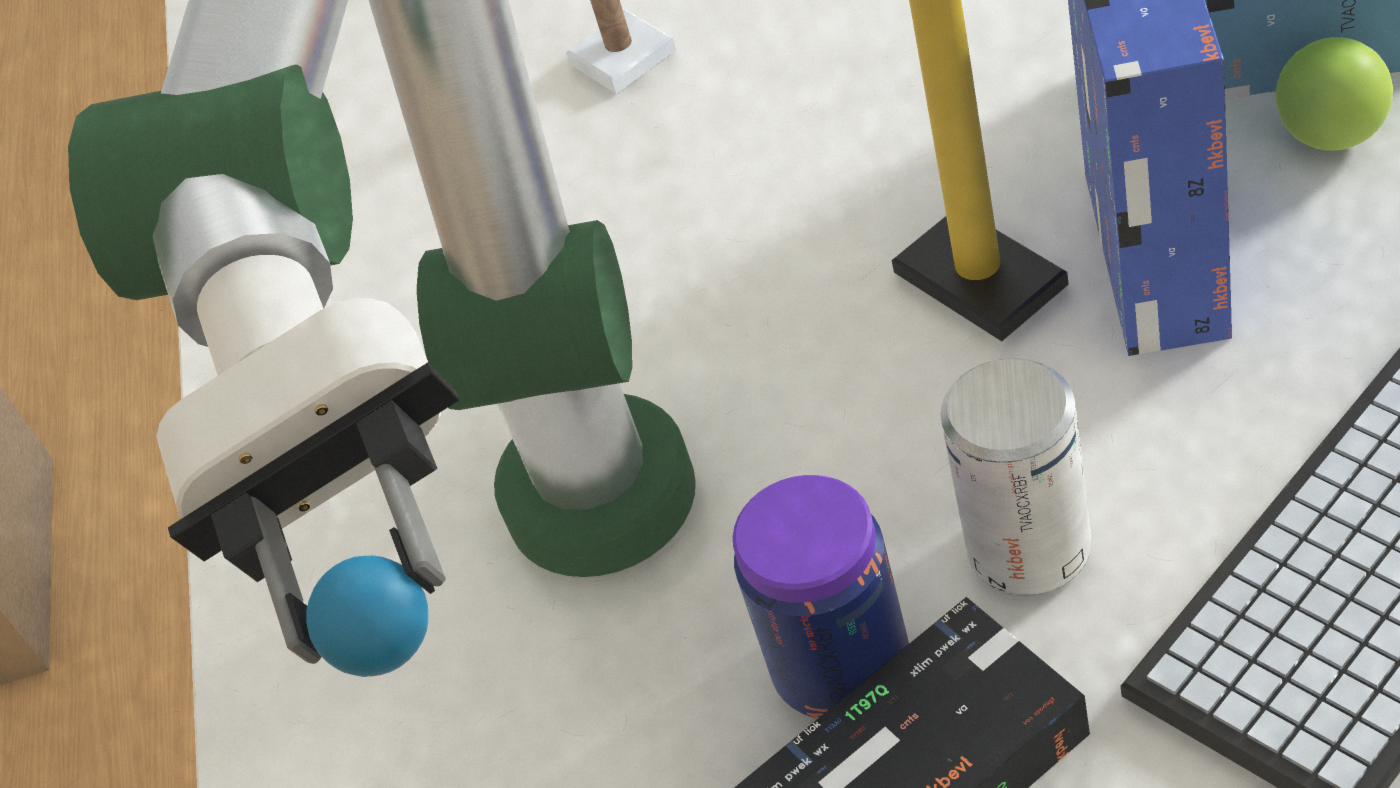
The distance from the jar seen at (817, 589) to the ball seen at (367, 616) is 31.4 cm.
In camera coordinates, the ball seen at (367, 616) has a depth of 70.9 cm.
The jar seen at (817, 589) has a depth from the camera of 97.3 cm.
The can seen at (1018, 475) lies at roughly 100.4 cm from the camera.
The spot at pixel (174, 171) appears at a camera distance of 83.6 cm.
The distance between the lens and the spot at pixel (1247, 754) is 98.4 cm.
